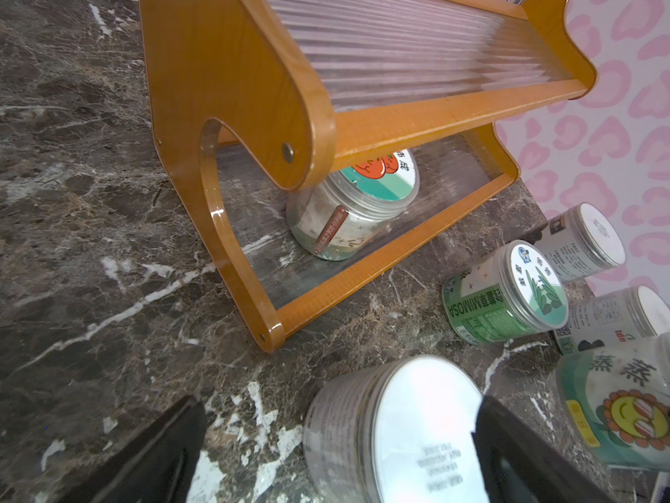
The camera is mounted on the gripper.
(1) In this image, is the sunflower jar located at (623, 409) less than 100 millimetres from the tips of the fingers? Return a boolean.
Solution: False
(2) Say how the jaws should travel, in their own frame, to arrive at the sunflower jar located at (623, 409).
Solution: Right: 208 millimetres / down: 101 millimetres / forward: 71 millimetres
